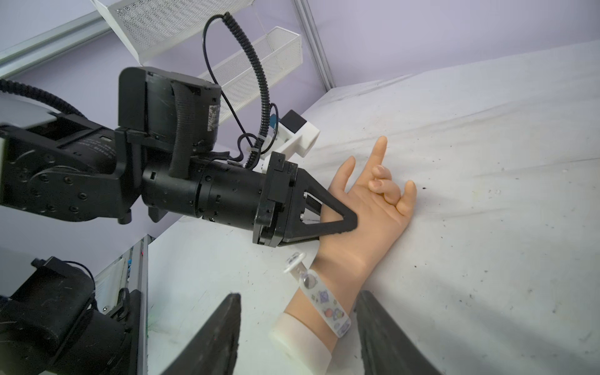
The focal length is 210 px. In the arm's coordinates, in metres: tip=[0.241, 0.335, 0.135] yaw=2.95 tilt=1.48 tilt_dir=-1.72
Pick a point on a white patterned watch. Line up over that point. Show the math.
White patterned watch: at (324, 307)
Where the gripper would land: below the image
Error right in the image ≈ -0.009 m
Error up in the image ≈ 0.033 m
Image right, in the arm's axes = (cos(yaw), sin(yaw)) = (cos(2.95), sin(2.95)) = (-0.982, 0.190)
Image up, in the arm's axes = (-sin(yaw), cos(yaw)) = (-0.190, -0.982)
Move = error right × image right + error up × image up = -0.009 × (-0.982, 0.190) + 0.033 × (-0.190, -0.982) = (0.003, -0.034) m
Target = tip + move = (0.241, 0.335) + (0.003, -0.034) = (0.244, 0.301) m
Length of the move = √(0.003² + (-0.034)²) = 0.034 m
Lined up already (within 0.02 m)? 0.034 ≥ 0.02, so no
